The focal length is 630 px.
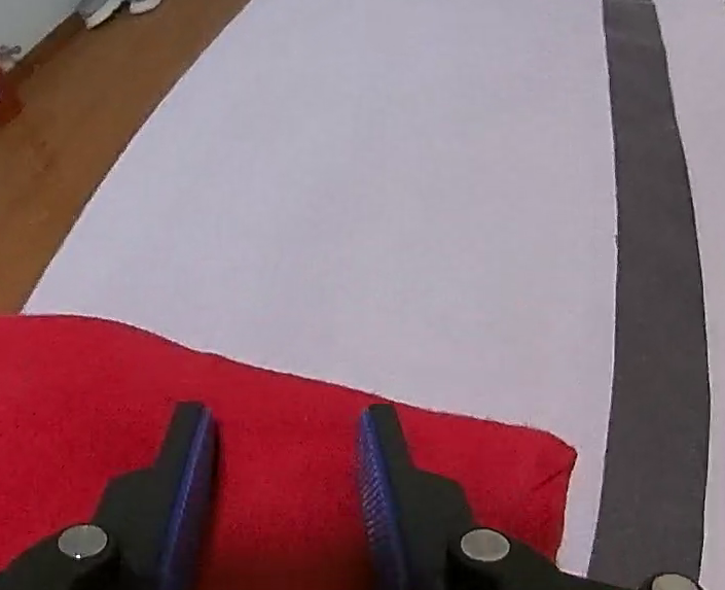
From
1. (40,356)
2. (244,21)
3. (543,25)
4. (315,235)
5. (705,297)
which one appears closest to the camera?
(40,356)

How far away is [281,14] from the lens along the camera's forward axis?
1.542 feet

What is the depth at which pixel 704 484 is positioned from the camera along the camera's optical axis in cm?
20.3

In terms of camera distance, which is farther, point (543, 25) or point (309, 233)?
point (543, 25)

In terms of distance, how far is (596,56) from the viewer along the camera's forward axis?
37.0 cm

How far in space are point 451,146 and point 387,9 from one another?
17.7 centimetres

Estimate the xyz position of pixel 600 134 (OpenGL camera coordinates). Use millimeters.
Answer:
(132, 85, -325)

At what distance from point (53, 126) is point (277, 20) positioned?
1145 mm

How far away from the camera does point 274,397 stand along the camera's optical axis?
131mm

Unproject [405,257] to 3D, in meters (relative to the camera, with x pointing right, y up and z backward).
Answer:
(0.020, 0.017, -0.293)

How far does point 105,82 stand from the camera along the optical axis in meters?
1.45

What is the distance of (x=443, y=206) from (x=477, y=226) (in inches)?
0.84

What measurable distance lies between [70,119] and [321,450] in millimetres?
1497

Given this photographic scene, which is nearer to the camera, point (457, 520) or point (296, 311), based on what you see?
point (457, 520)

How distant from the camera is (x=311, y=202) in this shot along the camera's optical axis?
326 mm

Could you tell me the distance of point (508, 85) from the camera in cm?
36.2

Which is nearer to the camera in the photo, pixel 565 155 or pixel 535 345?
pixel 535 345

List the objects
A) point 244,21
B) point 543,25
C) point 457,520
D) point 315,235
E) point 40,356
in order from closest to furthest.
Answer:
point 457,520, point 40,356, point 315,235, point 543,25, point 244,21

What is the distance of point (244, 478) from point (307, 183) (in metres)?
0.24

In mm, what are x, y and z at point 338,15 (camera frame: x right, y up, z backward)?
(-14, 211, -452)

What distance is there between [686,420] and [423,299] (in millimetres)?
124

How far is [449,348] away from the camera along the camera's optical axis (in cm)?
25.9

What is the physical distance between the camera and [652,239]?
0.28 metres
